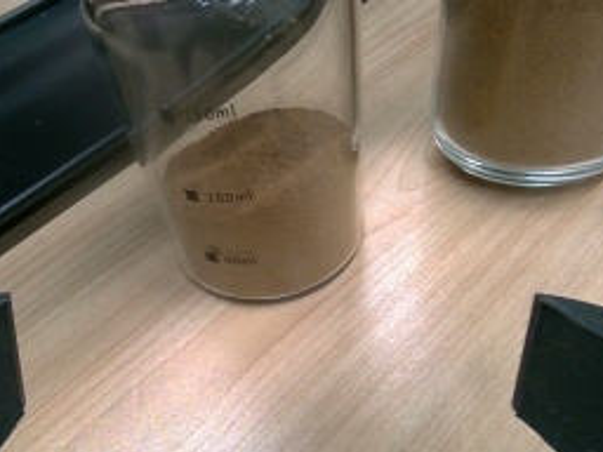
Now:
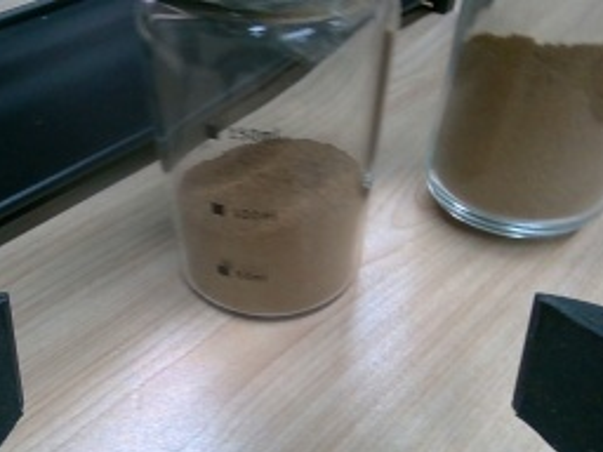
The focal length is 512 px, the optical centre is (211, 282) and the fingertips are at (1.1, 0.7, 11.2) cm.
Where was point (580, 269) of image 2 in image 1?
out of view
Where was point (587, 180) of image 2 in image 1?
out of view
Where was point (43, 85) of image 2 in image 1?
[41, 85]
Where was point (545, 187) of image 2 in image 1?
[562, 128]
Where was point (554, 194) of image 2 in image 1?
[574, 134]
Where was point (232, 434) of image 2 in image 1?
[232, 425]
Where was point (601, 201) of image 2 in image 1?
out of view
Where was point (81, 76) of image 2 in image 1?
[76, 70]
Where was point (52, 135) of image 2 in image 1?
[51, 134]
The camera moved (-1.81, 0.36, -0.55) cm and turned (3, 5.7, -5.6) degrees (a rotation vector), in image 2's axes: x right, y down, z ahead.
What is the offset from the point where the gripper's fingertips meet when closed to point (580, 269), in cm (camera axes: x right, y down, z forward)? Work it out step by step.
In image 1: out of view, so can't triangulate
Estimated depth ≈ 17.9 cm
Right of the camera ≈ 13.1 cm
Down from the camera ≈ -0.5 cm
Offset = (right, down, depth) - fingertips = (13.1, -0.5, 17.9) - (1.1, 0.7, 11.2) = (12.0, -1.2, 6.7) cm
Between the fingers? no
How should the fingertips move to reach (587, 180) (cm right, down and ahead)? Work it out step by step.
In image 1: out of view, so can't triangulate
Estimated depth ≈ 17.9 cm
Right of the camera ≈ 13.3 cm
Down from the camera ≈ -3.6 cm
Offset = (right, down, depth) - fingertips = (13.3, -3.6, 17.9) - (1.1, 0.7, 11.2) = (12.2, -4.3, 6.7) cm
Between the fingers? no
